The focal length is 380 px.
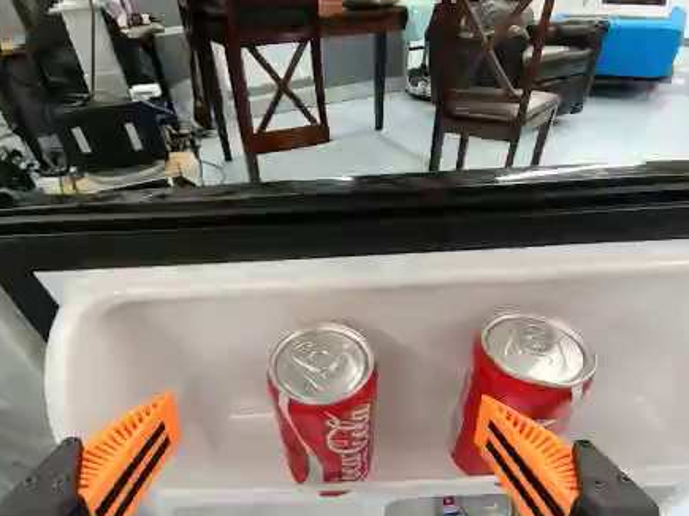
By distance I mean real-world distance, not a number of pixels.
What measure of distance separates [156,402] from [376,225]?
0.128m

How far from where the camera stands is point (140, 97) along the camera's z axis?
4.492 ft

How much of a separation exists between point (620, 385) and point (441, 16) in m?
1.734

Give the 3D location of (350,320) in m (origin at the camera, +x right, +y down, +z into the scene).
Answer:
(0.004, 0.036, 0.215)

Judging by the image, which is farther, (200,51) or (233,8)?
(200,51)

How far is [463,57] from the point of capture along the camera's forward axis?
172.2 centimetres

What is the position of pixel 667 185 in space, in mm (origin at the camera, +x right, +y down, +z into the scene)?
(151, -33, 187)

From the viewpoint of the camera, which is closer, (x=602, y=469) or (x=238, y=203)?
(x=602, y=469)

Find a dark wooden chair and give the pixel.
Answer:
[501, 27]

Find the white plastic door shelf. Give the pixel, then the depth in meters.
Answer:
(173,336), 0.219 meters

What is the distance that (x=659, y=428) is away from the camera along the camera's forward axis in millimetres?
244

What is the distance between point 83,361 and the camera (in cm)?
17.1

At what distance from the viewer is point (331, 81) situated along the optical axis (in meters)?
3.717

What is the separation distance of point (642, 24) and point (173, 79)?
11.291ft

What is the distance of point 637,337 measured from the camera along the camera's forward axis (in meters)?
0.235

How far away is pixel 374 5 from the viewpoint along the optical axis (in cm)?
195.1

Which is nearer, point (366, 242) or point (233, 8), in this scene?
point (366, 242)

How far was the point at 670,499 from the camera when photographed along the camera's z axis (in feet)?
0.811

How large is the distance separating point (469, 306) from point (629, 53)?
4.030m
